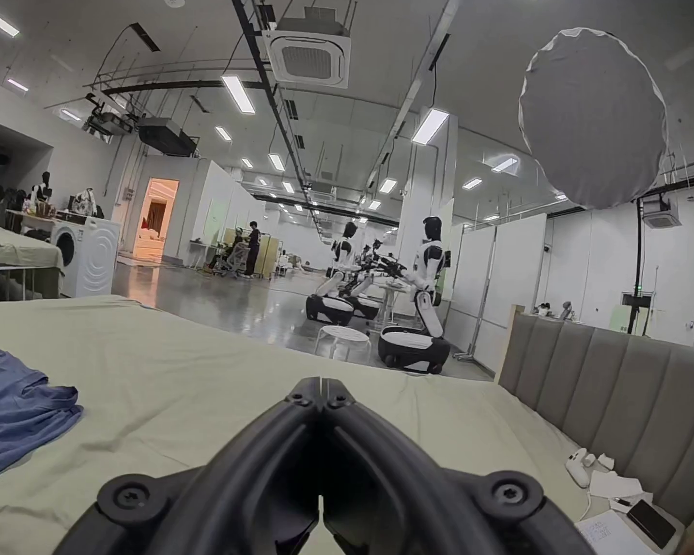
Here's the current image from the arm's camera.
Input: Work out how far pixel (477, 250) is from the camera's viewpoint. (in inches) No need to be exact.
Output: about 147 in
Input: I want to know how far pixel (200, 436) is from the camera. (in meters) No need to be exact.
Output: about 0.41 m
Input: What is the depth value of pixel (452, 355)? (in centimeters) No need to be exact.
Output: about 347 cm
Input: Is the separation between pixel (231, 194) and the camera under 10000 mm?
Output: yes
